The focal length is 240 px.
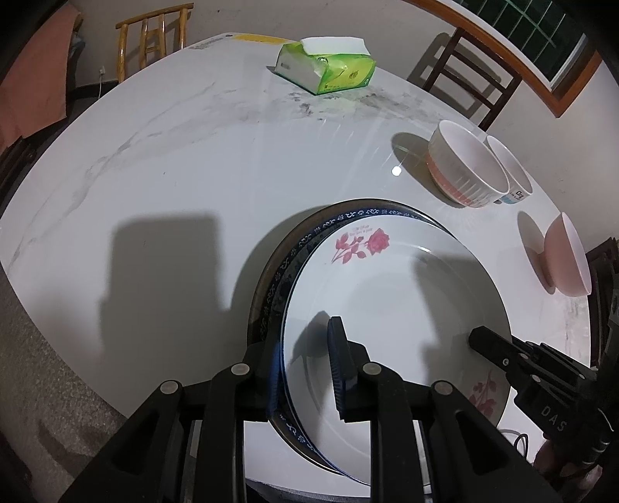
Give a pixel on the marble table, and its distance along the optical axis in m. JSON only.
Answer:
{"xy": [174, 155], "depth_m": 0.187}

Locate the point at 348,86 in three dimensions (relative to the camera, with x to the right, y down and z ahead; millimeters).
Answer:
(62, -272, 290)

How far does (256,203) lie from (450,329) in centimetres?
18.0

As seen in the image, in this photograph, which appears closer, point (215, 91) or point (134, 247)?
point (134, 247)

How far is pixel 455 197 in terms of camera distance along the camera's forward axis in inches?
8.66

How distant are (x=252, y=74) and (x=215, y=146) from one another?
192 mm

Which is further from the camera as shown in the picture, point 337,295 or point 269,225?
point 269,225

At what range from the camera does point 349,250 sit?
0.469 feet

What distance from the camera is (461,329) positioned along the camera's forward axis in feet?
0.494

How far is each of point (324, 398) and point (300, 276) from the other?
6.4 cm

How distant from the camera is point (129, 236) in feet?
0.489

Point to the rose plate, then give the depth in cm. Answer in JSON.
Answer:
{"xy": [387, 309], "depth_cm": 14.9}

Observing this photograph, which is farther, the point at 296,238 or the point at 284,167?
the point at 284,167

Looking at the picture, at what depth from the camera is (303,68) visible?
0.249 metres

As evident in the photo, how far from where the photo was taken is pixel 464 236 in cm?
22.6

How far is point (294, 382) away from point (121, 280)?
14.4cm

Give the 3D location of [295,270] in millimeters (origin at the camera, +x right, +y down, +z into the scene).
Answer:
(-7, 4, 124)

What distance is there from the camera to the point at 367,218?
14.4 centimetres

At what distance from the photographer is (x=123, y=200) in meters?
0.159
